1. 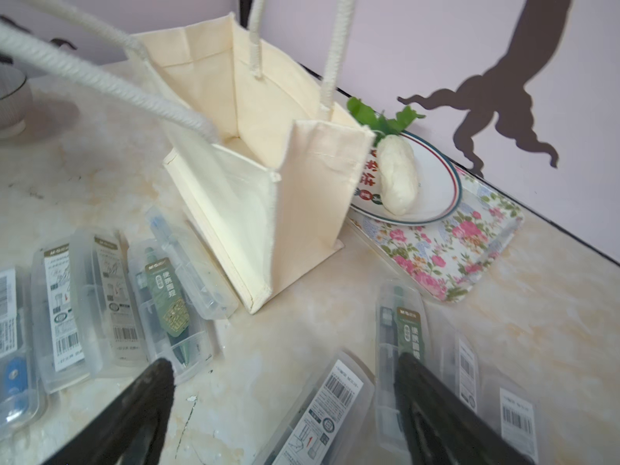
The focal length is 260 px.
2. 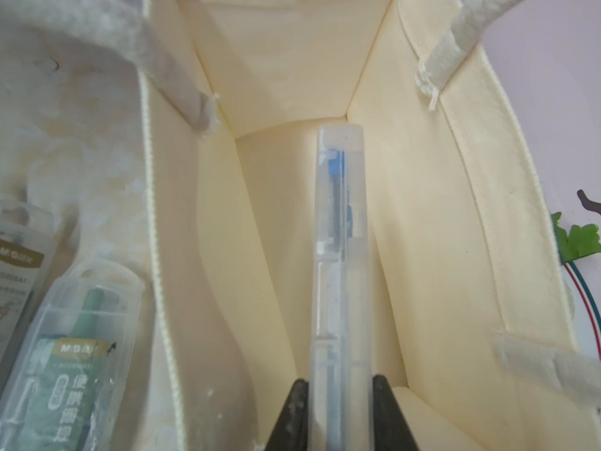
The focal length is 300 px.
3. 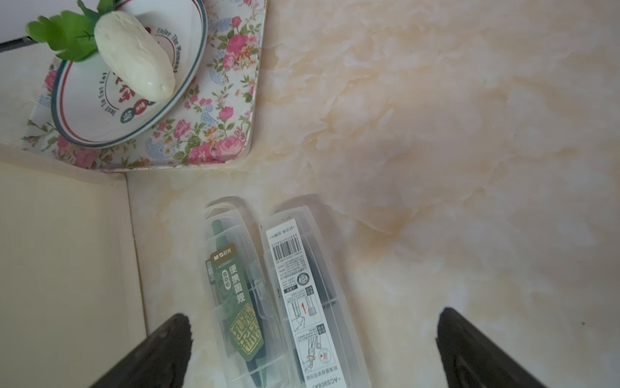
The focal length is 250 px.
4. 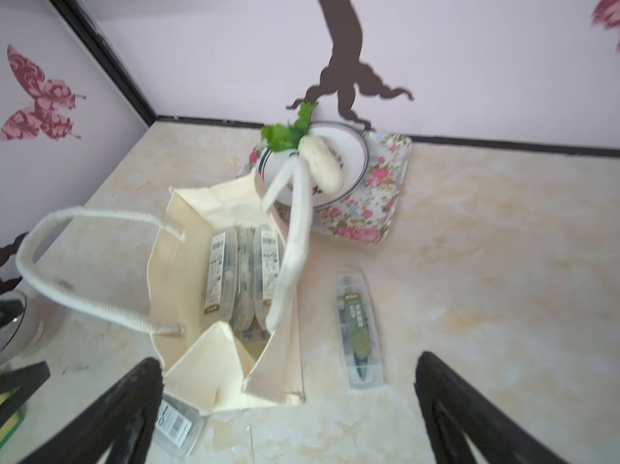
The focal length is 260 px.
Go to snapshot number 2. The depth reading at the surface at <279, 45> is 0.153 metres.
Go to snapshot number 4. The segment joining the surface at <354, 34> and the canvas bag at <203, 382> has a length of 0.502 metres.
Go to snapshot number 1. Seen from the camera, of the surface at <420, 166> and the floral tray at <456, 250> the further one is the surface at <420, 166>.
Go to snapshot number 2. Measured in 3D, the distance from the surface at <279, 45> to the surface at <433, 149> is 0.090 metres.
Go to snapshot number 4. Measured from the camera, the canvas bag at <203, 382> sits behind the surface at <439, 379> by 0.162 metres.
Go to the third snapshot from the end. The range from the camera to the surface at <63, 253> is 0.195 metres.
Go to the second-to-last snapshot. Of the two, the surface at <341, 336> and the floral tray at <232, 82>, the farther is the floral tray at <232, 82>.
